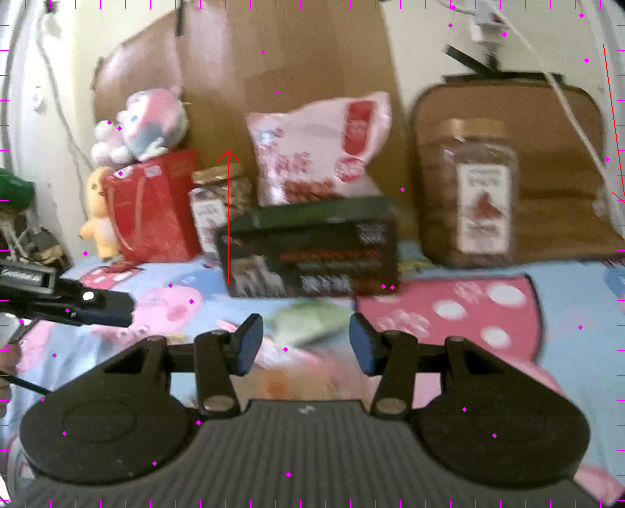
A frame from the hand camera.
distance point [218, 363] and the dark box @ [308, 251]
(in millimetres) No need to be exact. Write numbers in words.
Two hundred eighteen millimetres
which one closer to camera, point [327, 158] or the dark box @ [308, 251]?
The dark box @ [308, 251]
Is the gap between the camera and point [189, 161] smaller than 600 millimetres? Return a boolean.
True
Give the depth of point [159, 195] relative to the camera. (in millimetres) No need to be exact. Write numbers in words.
Four hundred forty-seven millimetres
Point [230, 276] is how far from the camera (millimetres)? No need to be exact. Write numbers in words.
Three hundred twenty-five millimetres
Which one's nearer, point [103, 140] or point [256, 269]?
Point [256, 269]
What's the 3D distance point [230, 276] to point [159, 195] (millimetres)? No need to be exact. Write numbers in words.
Two hundred thirty-seven millimetres
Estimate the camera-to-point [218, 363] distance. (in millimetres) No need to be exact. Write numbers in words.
Seventy-three millimetres
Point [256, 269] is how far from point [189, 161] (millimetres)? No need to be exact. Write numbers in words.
Two hundred ninety-nine millimetres
